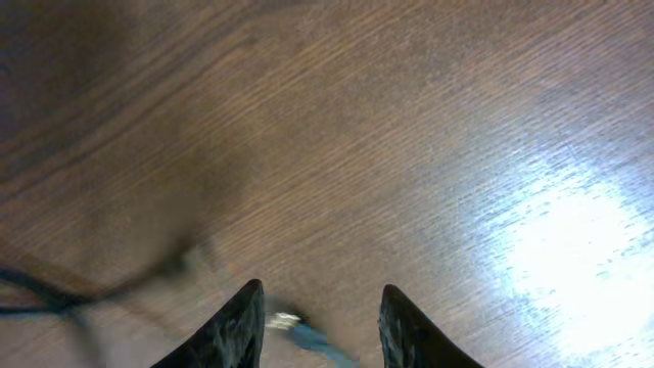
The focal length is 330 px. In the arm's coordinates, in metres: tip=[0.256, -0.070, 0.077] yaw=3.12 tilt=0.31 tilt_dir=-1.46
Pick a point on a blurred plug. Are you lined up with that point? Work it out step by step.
Blurred plug: at (296, 326)
Going straight down, the gripper lands at: (331, 227)
Offset right in the image ≈ -0.020 m
Offset up in the image ≈ -0.059 m
Image right, in the arm's axes = (cos(yaw), sin(yaw)) = (cos(3.12), sin(3.12)) = (-1.000, 0.022)
Image up, in the arm's axes = (-sin(yaw), cos(yaw)) = (-0.022, -1.000)
Move = offset right × image right + offset up × image up = -0.020 × (-1.000, 0.022) + (-0.059) × (-0.022, -1.000) = (0.021, 0.059) m
New position = tip + move = (0.256, -0.070) + (0.021, 0.059) = (0.277, -0.011) m
Distance to move = √(0.021² + 0.059²) = 0.063 m
Lined up (within 0.02 m)? 0.063 ≥ 0.02, so no
